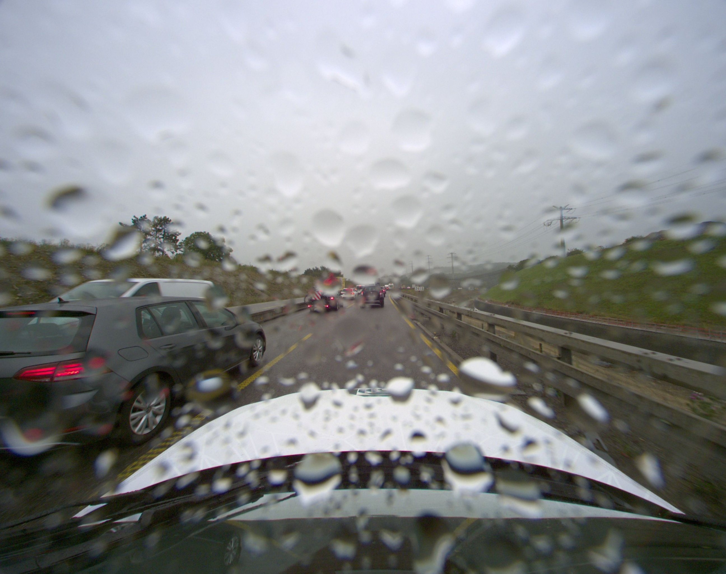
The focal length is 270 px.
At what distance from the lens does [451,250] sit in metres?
15.5

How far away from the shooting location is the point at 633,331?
46.3 meters

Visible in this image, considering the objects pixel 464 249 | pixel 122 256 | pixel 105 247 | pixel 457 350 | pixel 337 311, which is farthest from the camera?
pixel 122 256

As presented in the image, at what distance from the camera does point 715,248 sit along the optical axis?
54.8 metres

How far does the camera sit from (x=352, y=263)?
1635 centimetres

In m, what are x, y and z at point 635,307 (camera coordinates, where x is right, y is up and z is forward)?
(51.71, -4.27, 52.59)

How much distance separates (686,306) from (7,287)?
255 feet

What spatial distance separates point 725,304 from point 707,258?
23.2m

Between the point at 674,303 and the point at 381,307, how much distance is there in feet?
190

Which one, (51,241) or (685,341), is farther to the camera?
(685,341)

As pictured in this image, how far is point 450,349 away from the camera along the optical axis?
6.06 m

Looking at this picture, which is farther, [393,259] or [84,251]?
[84,251]

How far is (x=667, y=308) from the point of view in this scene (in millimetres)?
46408

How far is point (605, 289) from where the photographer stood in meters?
67.6

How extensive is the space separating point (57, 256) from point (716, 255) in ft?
323

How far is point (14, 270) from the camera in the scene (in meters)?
17.9

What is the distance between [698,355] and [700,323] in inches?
244

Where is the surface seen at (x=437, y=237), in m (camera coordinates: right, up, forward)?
(4.02, 2.73, 15.64)

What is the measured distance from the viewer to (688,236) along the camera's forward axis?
67233 millimetres

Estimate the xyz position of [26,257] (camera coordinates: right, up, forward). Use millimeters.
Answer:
(-25107, 2010, 19948)

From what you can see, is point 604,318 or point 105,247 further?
point 604,318

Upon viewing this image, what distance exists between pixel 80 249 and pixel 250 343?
32.1m

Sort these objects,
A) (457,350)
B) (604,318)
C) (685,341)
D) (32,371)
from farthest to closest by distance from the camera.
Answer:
(604,318) > (685,341) > (457,350) > (32,371)
